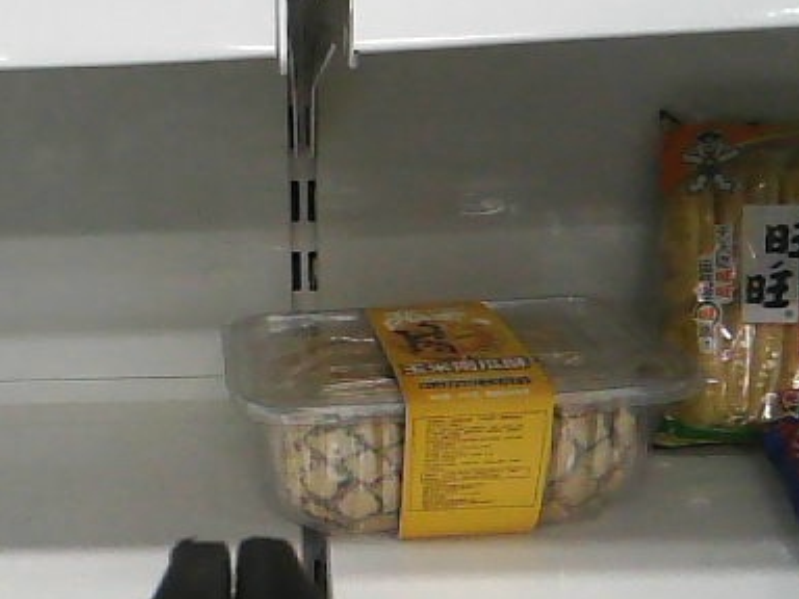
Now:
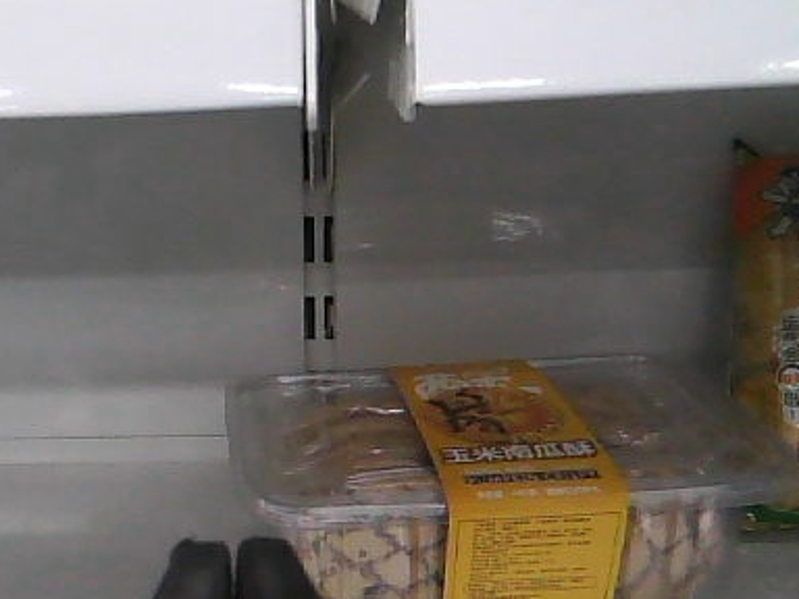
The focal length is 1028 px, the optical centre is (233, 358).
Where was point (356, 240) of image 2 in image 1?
[335, 200]
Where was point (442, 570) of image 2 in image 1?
[401, 464]
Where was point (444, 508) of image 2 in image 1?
[402, 408]
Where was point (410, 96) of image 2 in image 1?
[352, 49]
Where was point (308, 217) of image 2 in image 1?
[294, 181]
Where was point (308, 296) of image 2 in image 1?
[295, 251]
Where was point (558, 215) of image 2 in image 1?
[511, 178]
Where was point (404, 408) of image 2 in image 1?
[374, 337]
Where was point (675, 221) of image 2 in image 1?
[611, 183]
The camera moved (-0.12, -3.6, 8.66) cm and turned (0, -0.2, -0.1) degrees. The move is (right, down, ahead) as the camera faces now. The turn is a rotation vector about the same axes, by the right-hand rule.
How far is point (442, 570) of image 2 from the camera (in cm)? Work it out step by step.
Match in image 1: (401, 464)
Lens distortion: small
Corrected for the turn = (401, 464) rotated by (0, 0.2, 0.1) degrees = (405, 464)
Parallax in y = 464 − 570 = -106 px
Pixels from centre = 464 − 358 = 106 px
Depth = (focal length × move down − pixels from centre × move ahead) ÷ parallax = (1028 × (-3.6) − 106 × 8.66) ÷ (-106) = (-3700.8 − 917.96) ÷ (-106) = -4618.76 ÷ (-106) = 43.6 cm
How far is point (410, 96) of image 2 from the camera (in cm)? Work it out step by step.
Match in image 1: (352, 49)
Lens distortion: small
Corrected for the turn = (352, 49) rotated by (0, 0.2, 0.1) degrees = (356, 49)
Parallax in x = 356 − 410 = -54 px
Pixels from centre = 356 − 233 = 123 px
Depth = (focal length × move right − pixels from centre × move ahead) ÷ parallax = (1028 × (-0.12) − 123 × 8.66) ÷ (-54) = (-123.36 − 1065.18) ÷ (-54) = -1188.54 ÷ (-54) = 22.0 cm
